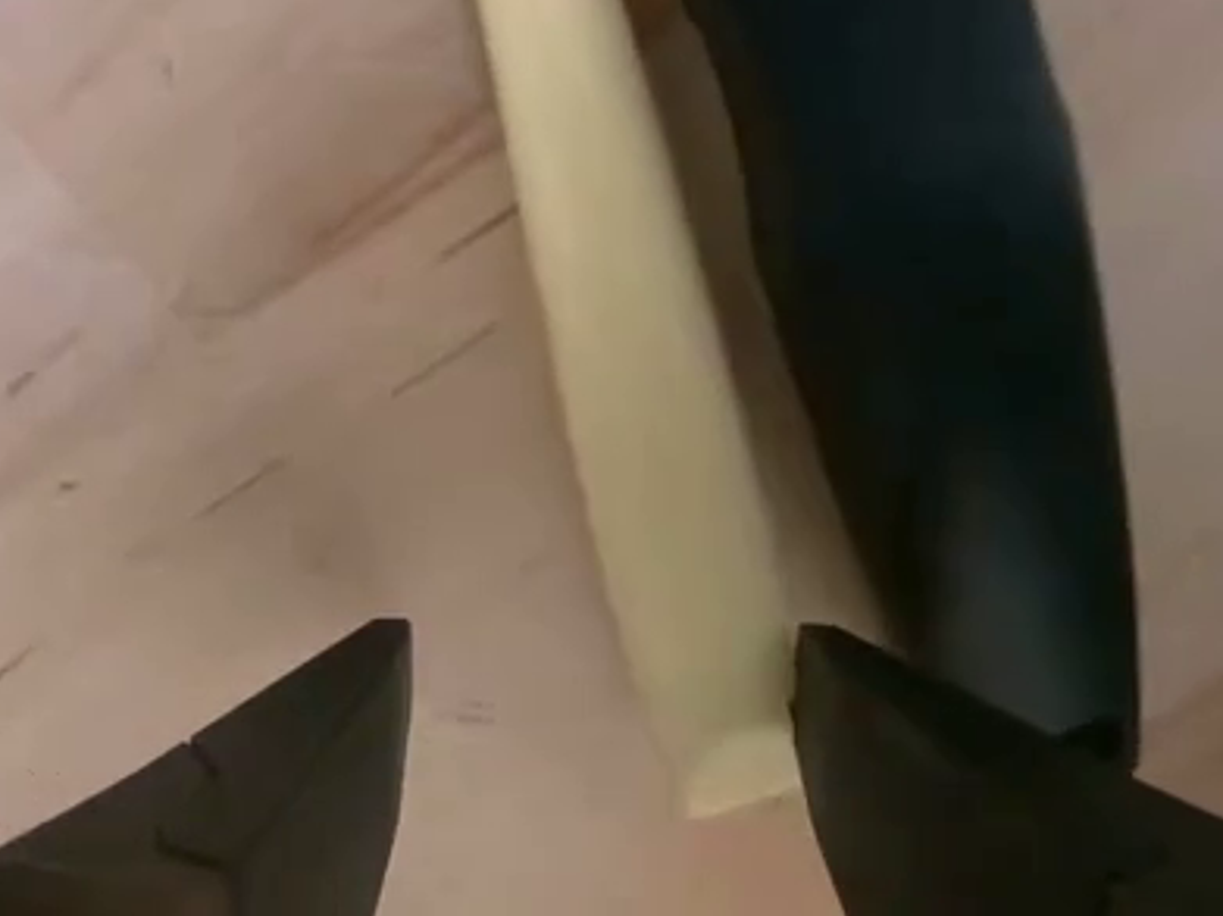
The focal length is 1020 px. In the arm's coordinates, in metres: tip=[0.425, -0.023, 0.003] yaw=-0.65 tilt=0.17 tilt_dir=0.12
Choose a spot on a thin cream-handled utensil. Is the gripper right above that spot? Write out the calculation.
Thin cream-handled utensil: at (624, 392)
Where the gripper would land: (614, 650)
Offset right in the picture: about 0.000 m
Offset up in the picture: about 0.029 m
Picture right, in the arm's axes = (cos(yaw), sin(yaw)) = (cos(-0.65), sin(-0.65)) = (0.796, -0.605)
Picture up, in the arm's axes = (-sin(yaw), cos(yaw)) = (0.605, 0.796)
Move = offset right * picture right + offset up * picture up = 0.000 * (0.796, -0.605) + 0.029 * (0.605, 0.796) = (0.018, 0.023) m
Target = tip + move = (0.425, -0.023) + (0.018, 0.023) = (0.443, 0.000) m
Length of the move = sqrt(0.018^2 + 0.023^2) = 0.029 m
Lined up (within 0.02 m)? 0.029 >= 0.02, so no
